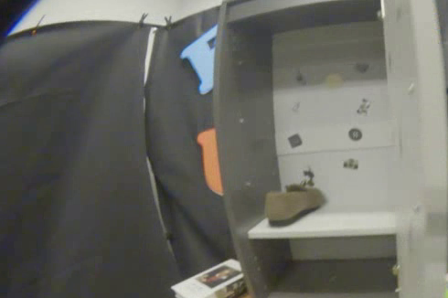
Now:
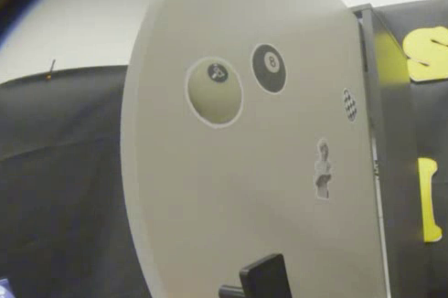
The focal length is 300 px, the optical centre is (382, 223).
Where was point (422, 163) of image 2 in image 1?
hidden
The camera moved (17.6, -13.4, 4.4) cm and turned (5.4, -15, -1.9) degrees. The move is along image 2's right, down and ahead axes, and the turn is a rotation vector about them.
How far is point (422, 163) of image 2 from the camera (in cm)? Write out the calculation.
In image 1: hidden, so can't triangulate
Depth ≈ 92.3 cm
